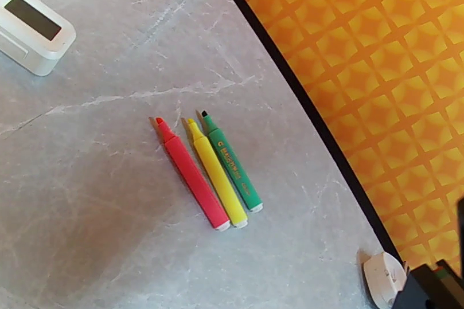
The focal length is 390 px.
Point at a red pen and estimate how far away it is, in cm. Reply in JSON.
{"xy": [175, 148], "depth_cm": 34.8}
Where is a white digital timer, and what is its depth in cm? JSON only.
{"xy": [30, 32], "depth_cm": 23.7}
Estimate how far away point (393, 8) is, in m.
0.609
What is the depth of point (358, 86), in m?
0.691
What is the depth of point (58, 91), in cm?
27.4
